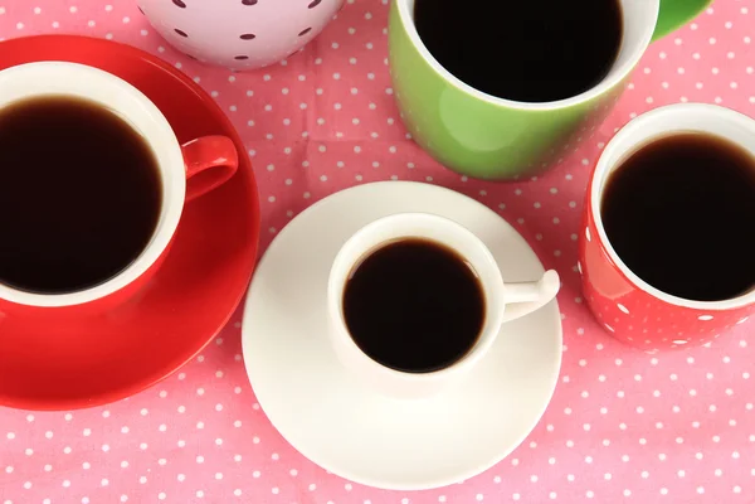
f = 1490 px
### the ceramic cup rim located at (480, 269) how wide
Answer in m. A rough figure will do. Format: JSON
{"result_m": 0.06}

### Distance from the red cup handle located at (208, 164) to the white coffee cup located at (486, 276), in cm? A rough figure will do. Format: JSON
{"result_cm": 11}

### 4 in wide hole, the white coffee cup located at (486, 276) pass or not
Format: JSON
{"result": true}

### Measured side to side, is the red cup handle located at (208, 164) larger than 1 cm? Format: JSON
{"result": true}

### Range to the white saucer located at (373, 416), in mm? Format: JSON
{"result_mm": 570}

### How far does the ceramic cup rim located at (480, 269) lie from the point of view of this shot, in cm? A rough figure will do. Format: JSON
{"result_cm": 55}

